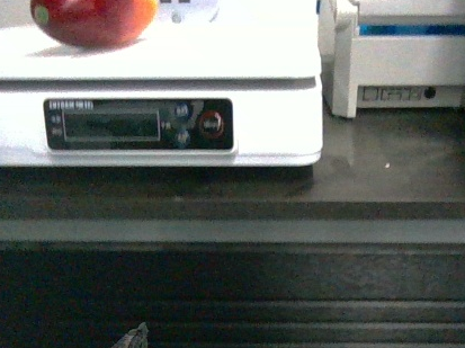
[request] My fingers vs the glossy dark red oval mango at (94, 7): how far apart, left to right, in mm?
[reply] 153 mm left.
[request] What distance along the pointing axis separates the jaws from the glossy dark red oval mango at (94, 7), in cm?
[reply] That'd be 28.9 cm.
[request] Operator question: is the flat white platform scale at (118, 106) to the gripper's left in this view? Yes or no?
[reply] yes
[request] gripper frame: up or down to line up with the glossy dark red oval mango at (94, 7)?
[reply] It's up in the gripper's frame.
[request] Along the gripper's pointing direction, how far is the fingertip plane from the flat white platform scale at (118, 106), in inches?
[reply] 9.2 in in the pointing direction.
